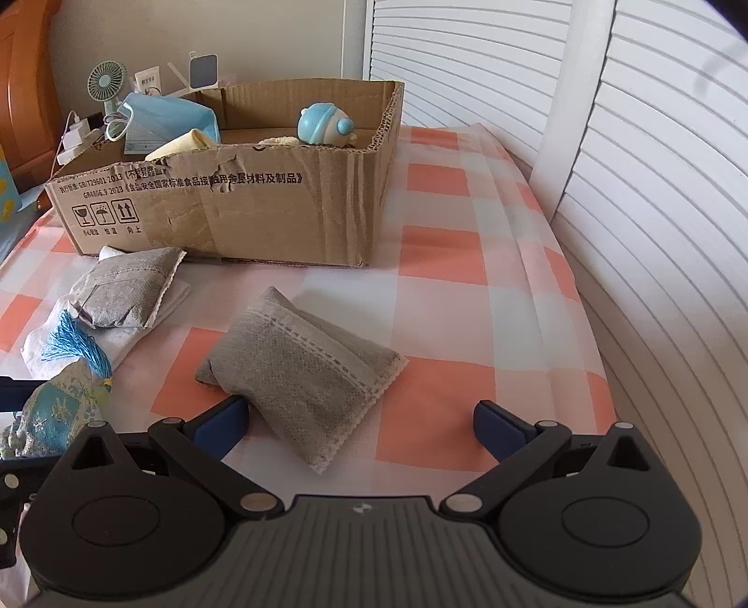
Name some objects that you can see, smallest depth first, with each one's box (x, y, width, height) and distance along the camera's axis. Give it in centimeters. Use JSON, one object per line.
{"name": "gray fabric pouch", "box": [195, 287, 212, 186], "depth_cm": 14.6}
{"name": "gray fabric pouch", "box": [71, 247, 114, 81], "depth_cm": 17.0}
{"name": "cardboard box", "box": [46, 79, 357, 188], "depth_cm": 17.6}
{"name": "blue face mask", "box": [119, 93, 101, 62], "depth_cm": 24.1}
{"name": "blue and white toy", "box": [298, 102, 58, 45], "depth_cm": 27.0}

